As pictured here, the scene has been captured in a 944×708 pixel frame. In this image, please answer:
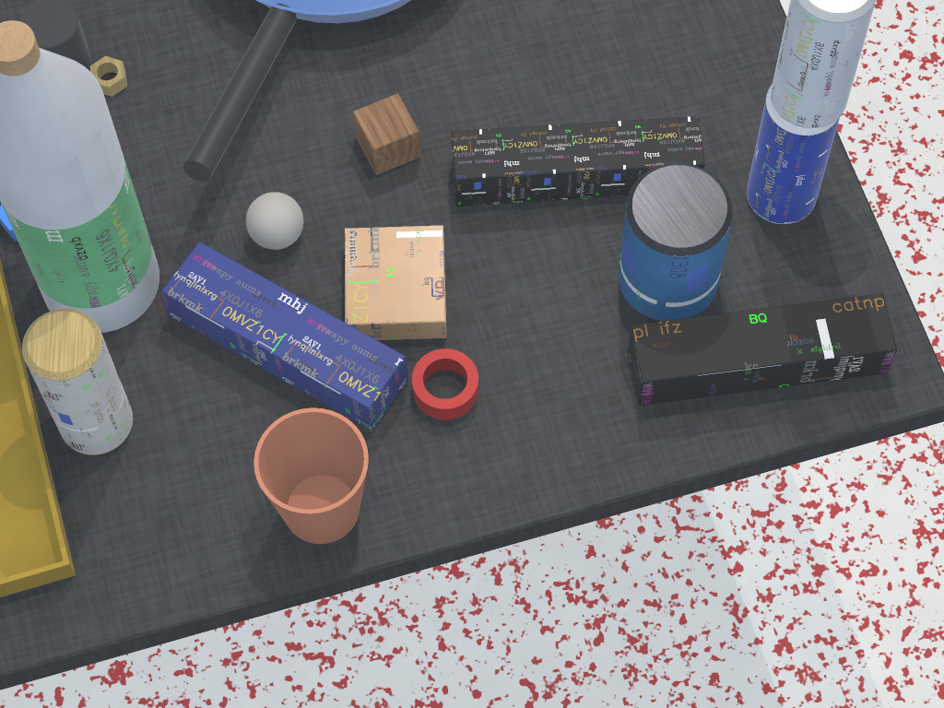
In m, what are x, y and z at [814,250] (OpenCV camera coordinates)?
(0.256, -0.077, 1.520)

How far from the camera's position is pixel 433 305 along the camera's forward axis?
1.473 meters

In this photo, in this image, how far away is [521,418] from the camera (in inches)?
57.63

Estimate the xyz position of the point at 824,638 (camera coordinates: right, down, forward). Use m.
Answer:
(0.375, 0.302, 2.164)

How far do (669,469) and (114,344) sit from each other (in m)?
0.415

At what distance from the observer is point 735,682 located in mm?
2145

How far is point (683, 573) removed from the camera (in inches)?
86.53

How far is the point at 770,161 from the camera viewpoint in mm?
1460

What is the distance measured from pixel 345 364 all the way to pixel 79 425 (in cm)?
18.9

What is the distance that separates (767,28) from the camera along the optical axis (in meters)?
1.607

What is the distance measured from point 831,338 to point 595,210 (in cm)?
21.1

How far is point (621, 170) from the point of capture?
150.7cm

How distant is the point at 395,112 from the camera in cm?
153.3

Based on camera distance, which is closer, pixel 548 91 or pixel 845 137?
pixel 548 91

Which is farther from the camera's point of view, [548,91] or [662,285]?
[548,91]

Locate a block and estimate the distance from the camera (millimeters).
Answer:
[387, 134], 1525 millimeters

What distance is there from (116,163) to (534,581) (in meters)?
0.972

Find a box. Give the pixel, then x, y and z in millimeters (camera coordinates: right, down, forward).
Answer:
(568, 159), at (71, -145, 1510)

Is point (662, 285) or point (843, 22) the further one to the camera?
point (662, 285)
